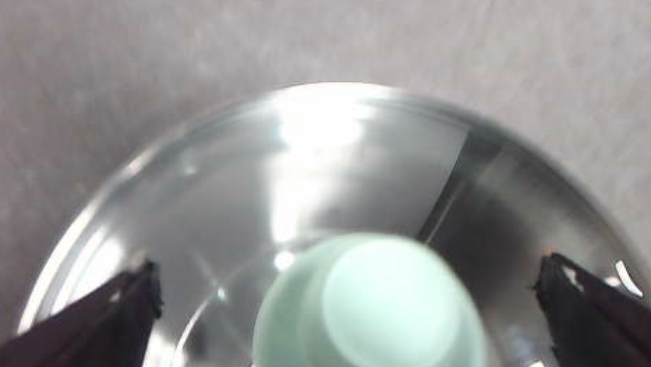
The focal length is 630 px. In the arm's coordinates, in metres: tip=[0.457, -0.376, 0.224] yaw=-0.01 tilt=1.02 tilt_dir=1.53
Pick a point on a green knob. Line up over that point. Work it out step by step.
Green knob: at (371, 341)
Spot straight below the gripper: (355, 277)
Offset right in the image ≈ 0.003 m
Offset up in the image ≈ -0.013 m
Image right, in the arm's axes = (cos(yaw), sin(yaw)) = (cos(-0.01), sin(-0.01)) = (1.000, -0.010)
Image up, in the arm's axes = (-sin(yaw), cos(yaw)) = (0.010, 1.000)
Move = offset right * image right + offset up * image up = 0.003 * (1.000, -0.010) + (-0.013) * (0.010, 1.000) = (0.003, -0.013) m
Target = tip + move = (0.457, -0.376) + (0.003, -0.013) = (0.460, -0.389) m
Distance to move = sqrt(0.003^2 + (-0.013)^2) = 0.013 m
Lined up to begin with (within 0.02 m)? 0.013 < 0.02, so yes
